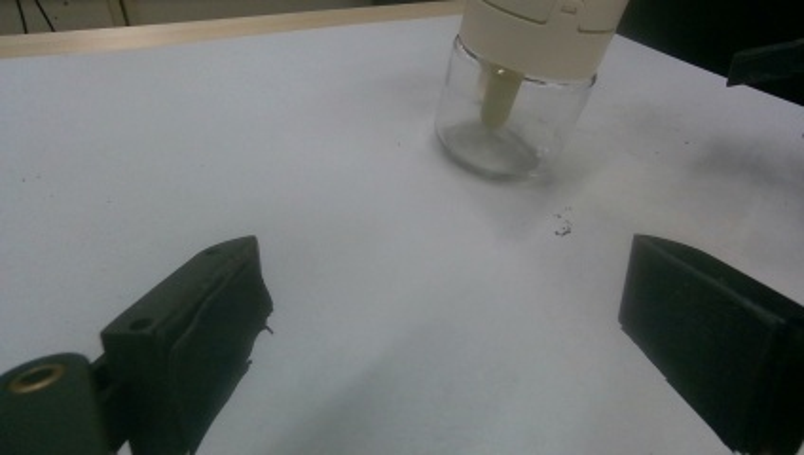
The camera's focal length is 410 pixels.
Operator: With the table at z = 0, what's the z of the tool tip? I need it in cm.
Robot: The tips are 6.9 centimetres up.
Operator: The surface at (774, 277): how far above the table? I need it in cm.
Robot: Its height is 0.0 centimetres.
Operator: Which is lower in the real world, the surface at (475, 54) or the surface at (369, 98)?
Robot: It's the surface at (369, 98).
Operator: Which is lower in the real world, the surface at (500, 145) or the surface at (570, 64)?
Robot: The surface at (500, 145) is lower.
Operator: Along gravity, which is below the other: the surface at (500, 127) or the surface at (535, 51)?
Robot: The surface at (500, 127) is lower.
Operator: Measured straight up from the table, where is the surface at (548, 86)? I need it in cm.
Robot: It's 6.8 centimetres up.
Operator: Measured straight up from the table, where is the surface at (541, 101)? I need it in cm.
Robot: Its height is 5.8 centimetres.
